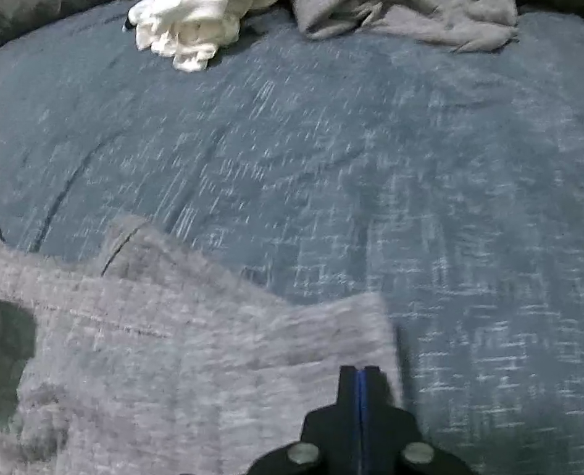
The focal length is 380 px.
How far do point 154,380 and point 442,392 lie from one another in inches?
4.57

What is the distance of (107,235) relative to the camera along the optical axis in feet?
0.659

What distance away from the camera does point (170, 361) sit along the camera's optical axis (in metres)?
0.148

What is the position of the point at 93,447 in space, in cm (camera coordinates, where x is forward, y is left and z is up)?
(12.6, 8.8, -8.3)

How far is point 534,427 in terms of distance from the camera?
0.112 meters

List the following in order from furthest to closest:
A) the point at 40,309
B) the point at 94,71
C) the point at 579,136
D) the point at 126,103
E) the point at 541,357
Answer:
the point at 94,71
the point at 126,103
the point at 579,136
the point at 40,309
the point at 541,357

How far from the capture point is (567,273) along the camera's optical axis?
15.2 cm

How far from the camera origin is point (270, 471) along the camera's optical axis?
0.223 ft

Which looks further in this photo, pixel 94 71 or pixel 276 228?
pixel 94 71

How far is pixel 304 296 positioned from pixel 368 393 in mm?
70

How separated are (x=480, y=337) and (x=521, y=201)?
9.2cm

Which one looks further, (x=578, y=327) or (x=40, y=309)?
(x=40, y=309)

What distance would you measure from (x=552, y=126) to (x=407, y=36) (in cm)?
18.8

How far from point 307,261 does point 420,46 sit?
0.281 m

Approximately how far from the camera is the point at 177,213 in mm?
206

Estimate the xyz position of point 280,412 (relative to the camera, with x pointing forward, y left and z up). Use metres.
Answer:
(0.123, 0.006, -0.061)

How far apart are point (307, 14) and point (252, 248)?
30.0cm

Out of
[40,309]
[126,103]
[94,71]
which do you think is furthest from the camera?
[94,71]

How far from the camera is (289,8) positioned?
39.6cm

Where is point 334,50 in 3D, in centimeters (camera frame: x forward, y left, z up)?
(33.3, -3.4, 18.0)

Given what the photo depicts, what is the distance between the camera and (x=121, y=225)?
0.654 feet

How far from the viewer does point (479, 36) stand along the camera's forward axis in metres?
0.338

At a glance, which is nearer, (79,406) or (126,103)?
(79,406)
